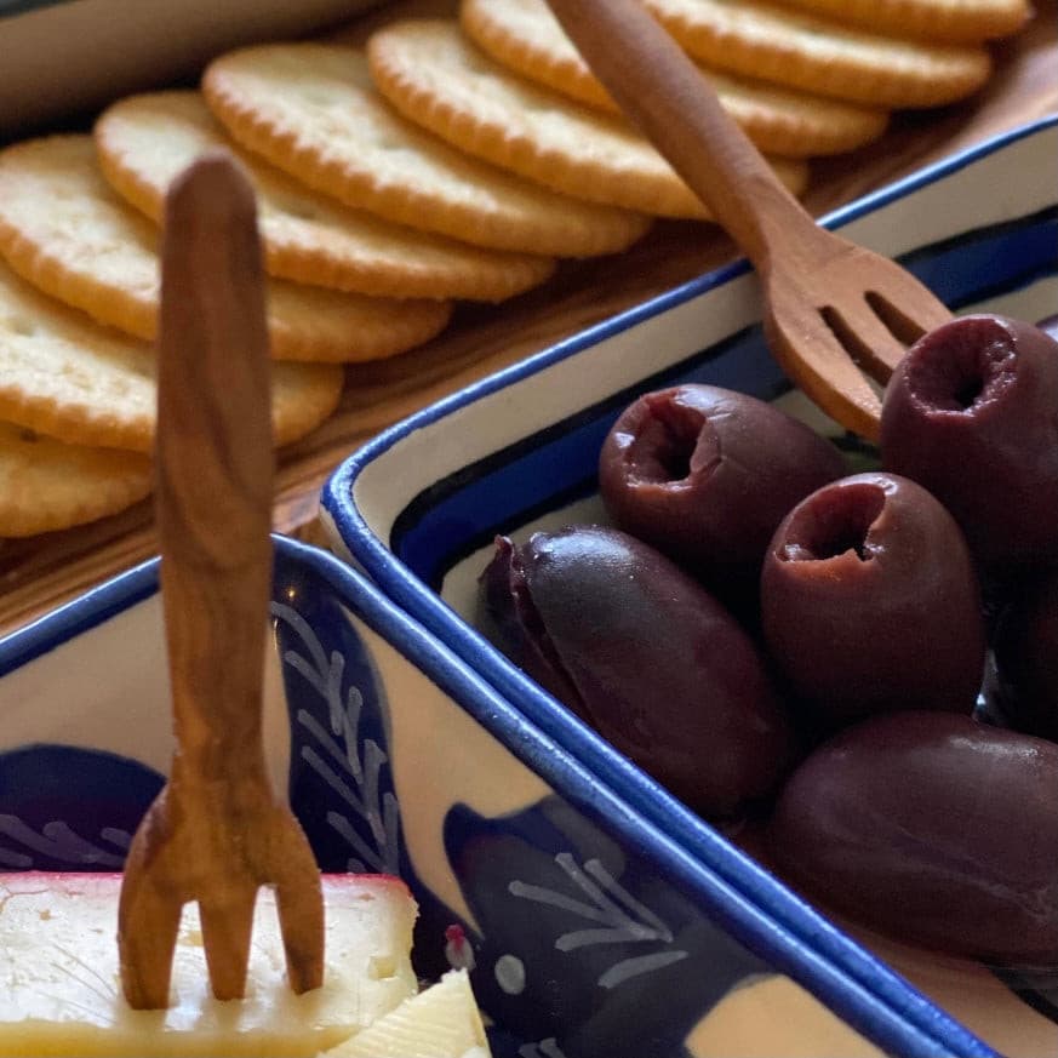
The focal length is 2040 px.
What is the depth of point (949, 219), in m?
0.208
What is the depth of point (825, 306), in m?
0.191
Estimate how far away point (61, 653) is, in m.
0.149
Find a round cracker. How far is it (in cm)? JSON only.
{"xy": [301, 215], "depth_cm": 22.6}
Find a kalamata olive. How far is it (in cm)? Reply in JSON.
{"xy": [641, 662], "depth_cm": 15.1}
